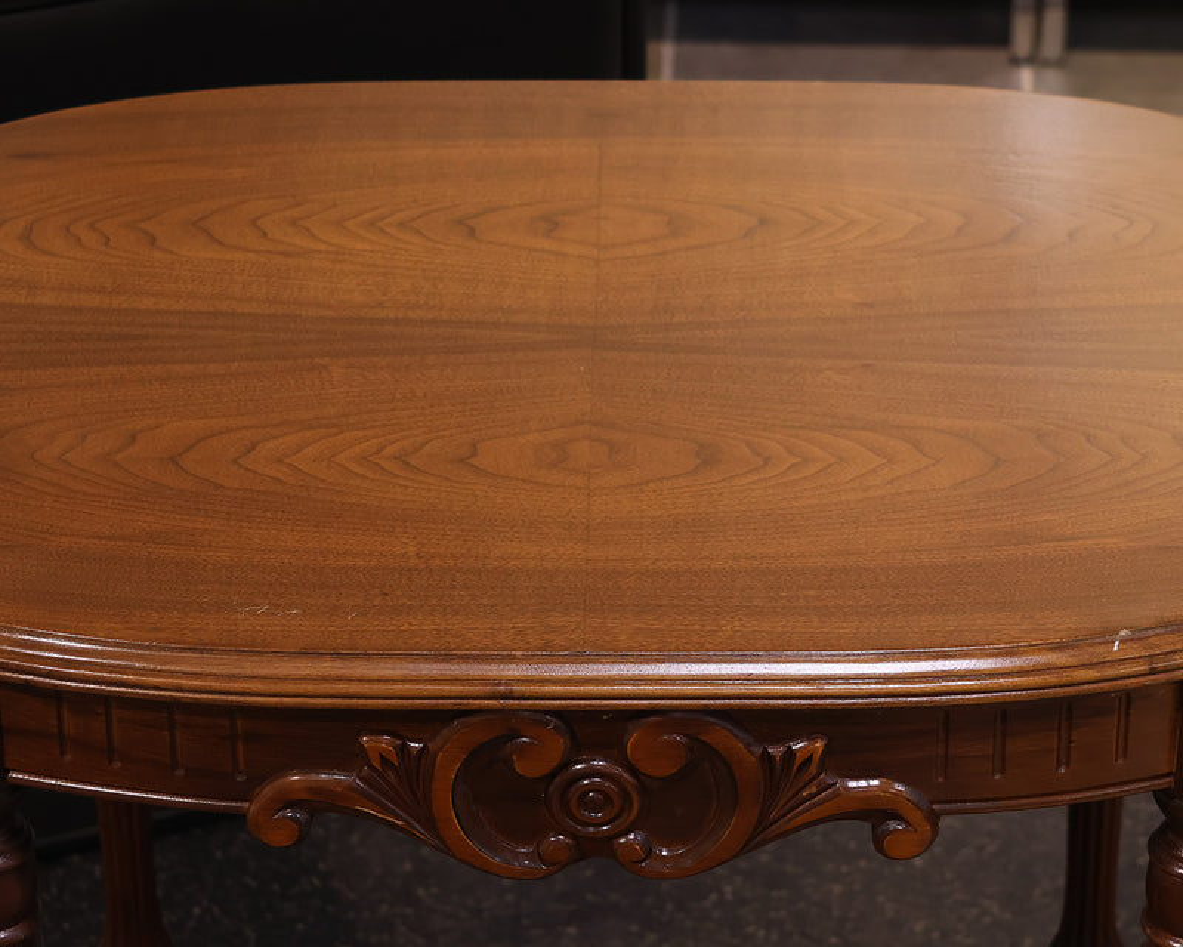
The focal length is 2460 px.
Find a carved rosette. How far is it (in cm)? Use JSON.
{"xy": [590, 796], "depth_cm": 123.6}
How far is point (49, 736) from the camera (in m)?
1.251
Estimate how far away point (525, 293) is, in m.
1.549
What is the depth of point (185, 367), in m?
1.444
